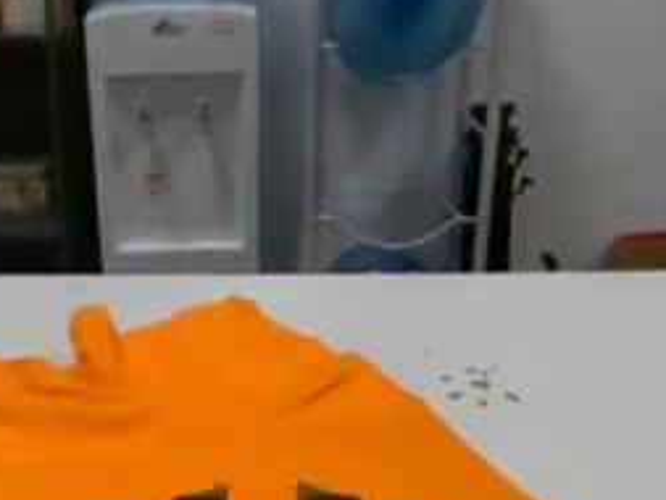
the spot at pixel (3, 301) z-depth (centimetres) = 54
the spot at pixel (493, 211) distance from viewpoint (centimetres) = 194
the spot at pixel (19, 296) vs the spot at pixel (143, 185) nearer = spot at pixel (19, 296)
